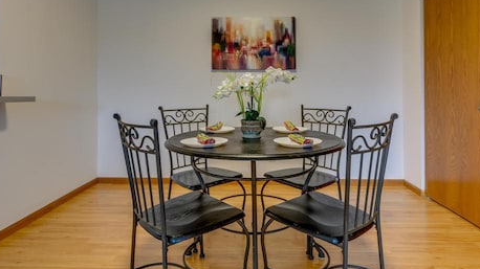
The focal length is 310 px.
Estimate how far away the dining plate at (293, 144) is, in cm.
172.9
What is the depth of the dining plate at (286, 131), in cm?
219.4
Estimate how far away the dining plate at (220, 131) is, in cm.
219.1
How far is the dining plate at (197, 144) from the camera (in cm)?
173.0
